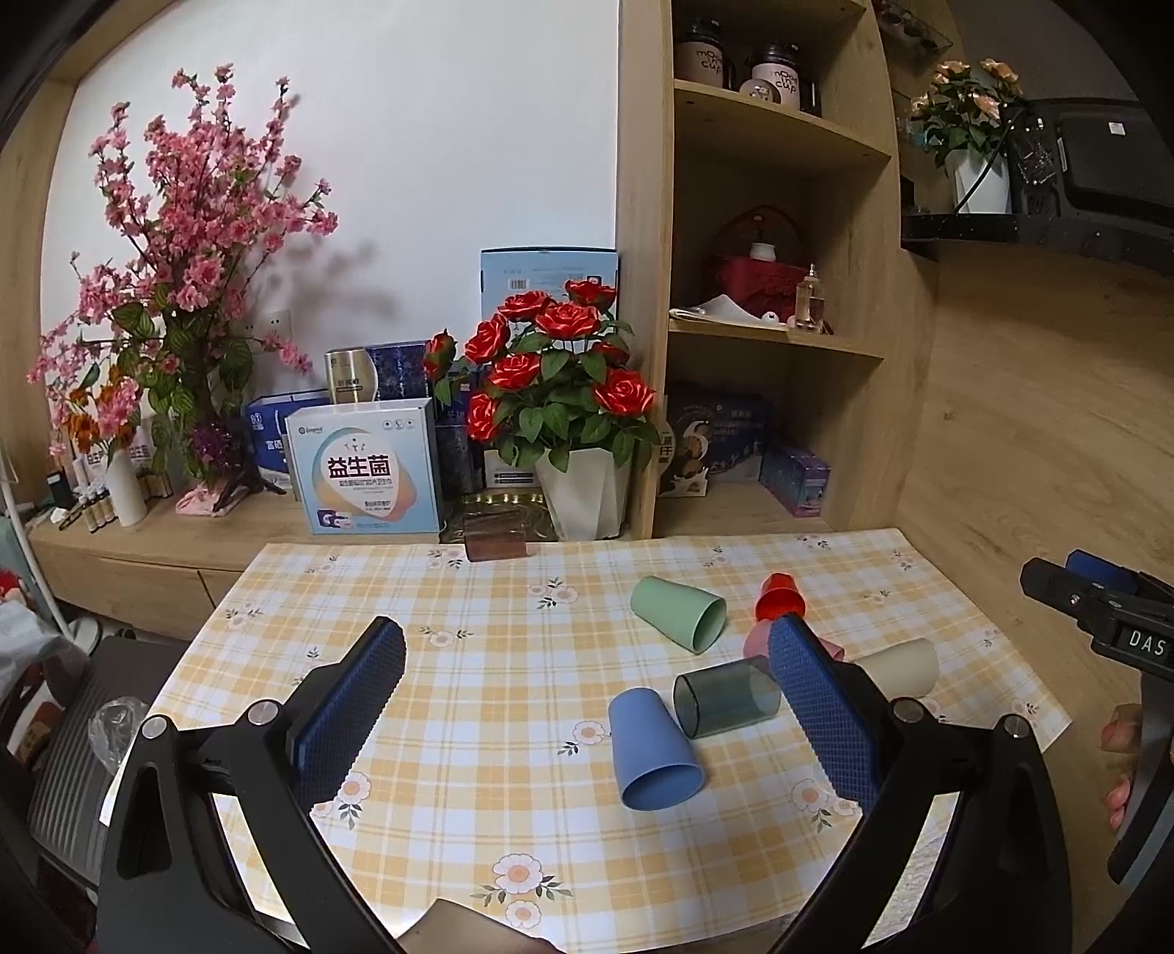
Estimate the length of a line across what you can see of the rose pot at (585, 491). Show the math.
True size ≈ 13.1 cm
Edge pixels: (546, 500), (627, 490)
Size in pixels = √((627 - 546)² + (500 - 490)²) = 82 px
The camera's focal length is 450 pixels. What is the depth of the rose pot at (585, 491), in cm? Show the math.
Depth = focal length · true size / size in pixels = 450 · 13.1 / 82 = 71.9 cm
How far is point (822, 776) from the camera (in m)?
0.323
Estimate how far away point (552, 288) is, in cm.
81.6
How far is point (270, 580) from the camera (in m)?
0.572
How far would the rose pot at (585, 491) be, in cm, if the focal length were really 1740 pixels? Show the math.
Depth = focal length · true size / size in pixels = 1740 · 13.1 / 82 = 278.0 cm
